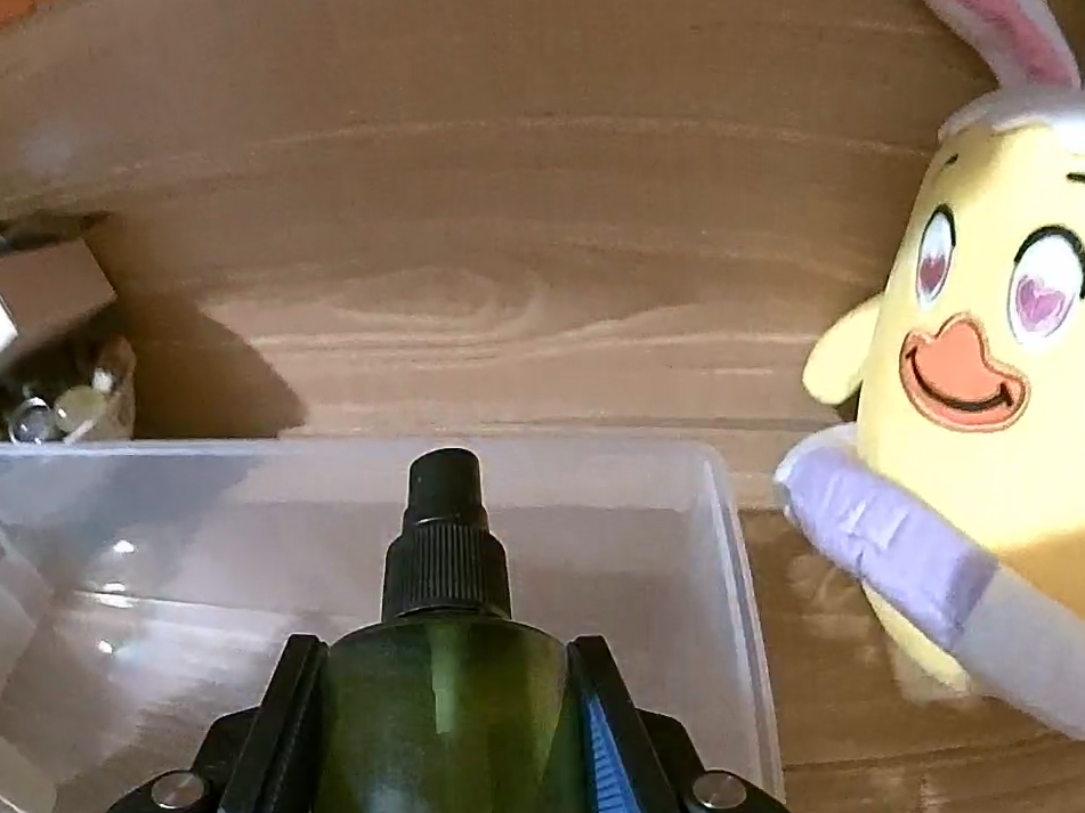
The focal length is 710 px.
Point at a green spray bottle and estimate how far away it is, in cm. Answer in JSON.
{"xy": [448, 801], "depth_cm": 8.2}
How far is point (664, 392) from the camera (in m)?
0.286
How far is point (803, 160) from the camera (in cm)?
20.9
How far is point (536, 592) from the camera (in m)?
0.214
